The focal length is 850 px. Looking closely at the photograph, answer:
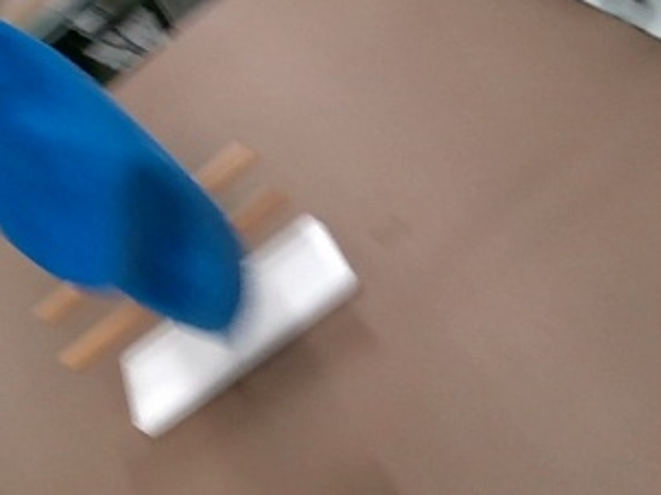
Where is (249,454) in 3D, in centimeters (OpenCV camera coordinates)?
(-6.7, 16.9, 69.6)

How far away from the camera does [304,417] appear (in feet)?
2.270

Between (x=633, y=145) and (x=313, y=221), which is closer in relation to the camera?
(x=633, y=145)

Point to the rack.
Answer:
(238,323)

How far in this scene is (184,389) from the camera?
76.6 centimetres

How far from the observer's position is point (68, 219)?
0.407 metres

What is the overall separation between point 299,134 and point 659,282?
466 mm

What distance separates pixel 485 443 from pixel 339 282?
0.217m

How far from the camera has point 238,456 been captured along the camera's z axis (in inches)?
27.63

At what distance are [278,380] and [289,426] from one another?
1.98 inches

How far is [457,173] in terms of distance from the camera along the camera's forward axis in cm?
77.4

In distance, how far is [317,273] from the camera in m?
0.777

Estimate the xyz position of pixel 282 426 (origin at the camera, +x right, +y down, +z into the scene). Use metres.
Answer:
(-0.040, 0.146, 0.698)

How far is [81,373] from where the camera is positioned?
0.889m

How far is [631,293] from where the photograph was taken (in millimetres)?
604

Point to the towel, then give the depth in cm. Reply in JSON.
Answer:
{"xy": [86, 186], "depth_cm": 39.8}

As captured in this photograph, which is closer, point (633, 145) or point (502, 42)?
point (633, 145)

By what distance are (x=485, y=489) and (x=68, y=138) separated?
0.357 metres

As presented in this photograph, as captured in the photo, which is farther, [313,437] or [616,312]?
[313,437]
